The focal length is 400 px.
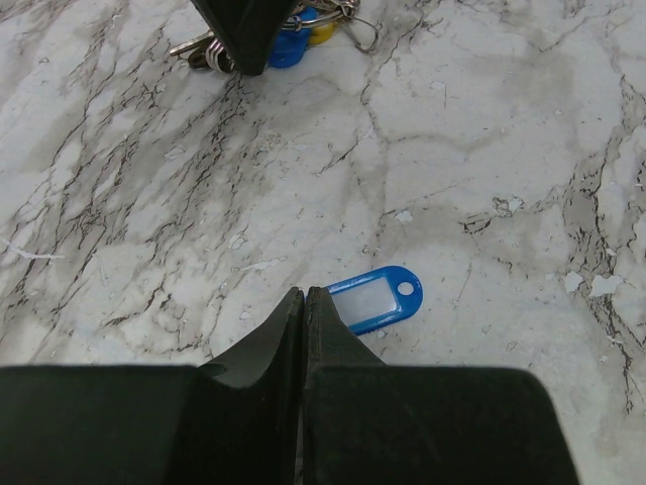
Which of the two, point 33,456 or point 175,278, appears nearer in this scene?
point 33,456

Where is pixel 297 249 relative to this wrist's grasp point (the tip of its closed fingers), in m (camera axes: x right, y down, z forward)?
(-0.005, -0.018, 0.018)

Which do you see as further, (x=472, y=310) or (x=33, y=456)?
(x=472, y=310)

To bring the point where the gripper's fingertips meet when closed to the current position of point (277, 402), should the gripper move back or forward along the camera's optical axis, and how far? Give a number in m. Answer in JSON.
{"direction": "back", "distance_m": 0.091}

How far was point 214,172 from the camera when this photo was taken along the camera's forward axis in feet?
0.638

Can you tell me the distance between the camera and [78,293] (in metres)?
0.171

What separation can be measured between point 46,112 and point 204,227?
14.4cm

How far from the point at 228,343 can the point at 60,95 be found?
0.202 metres

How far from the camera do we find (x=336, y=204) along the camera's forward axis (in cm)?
17.6

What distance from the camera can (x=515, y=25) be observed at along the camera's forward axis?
0.218 metres

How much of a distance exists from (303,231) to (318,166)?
1.43 inches

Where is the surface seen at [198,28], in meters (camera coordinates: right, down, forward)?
(-0.084, -0.143, 0.256)

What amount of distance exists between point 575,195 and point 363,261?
9.3 centimetres

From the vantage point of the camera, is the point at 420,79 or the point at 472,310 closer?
the point at 472,310

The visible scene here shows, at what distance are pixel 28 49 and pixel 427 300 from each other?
31.5cm

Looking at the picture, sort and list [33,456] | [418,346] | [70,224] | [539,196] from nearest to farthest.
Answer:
[33,456] < [418,346] < [539,196] < [70,224]

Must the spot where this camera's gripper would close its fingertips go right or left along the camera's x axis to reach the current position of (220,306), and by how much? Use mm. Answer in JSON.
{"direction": "left", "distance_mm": 36}

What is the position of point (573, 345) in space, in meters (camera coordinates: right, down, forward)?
(0.085, 0.034, 0.135)

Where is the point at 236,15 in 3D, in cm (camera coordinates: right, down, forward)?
(-4.2, -10.8, 18.3)

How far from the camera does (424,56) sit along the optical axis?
216mm

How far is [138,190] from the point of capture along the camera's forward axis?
0.639ft

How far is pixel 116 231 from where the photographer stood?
184 millimetres

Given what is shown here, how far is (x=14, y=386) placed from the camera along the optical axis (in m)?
0.033

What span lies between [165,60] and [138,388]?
262 mm

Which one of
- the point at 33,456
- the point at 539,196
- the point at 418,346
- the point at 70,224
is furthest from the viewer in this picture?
the point at 70,224

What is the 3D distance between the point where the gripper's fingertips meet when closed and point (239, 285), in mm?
32

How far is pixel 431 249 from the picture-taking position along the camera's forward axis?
0.524 ft
